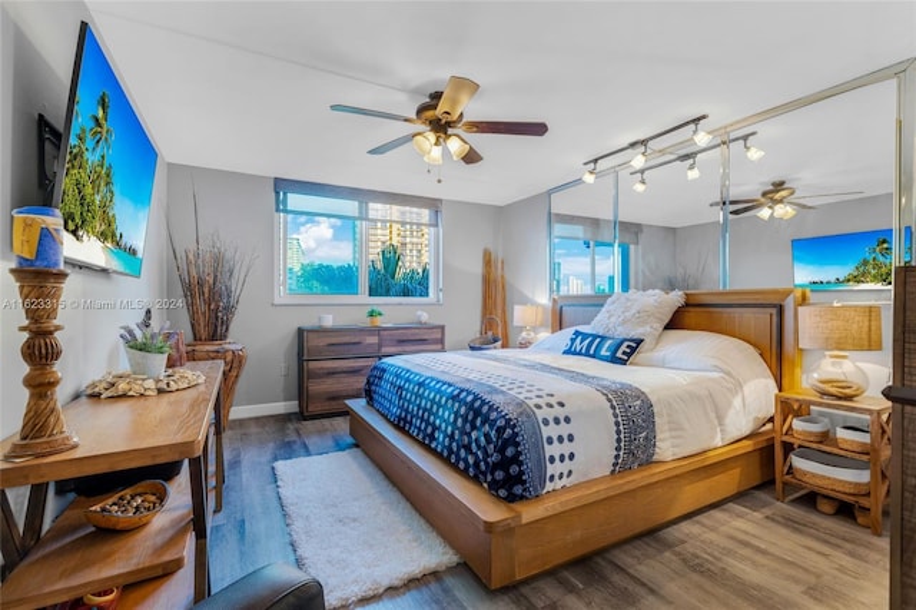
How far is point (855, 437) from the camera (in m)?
2.123
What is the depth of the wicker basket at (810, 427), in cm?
230.5
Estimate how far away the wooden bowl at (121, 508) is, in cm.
119.6
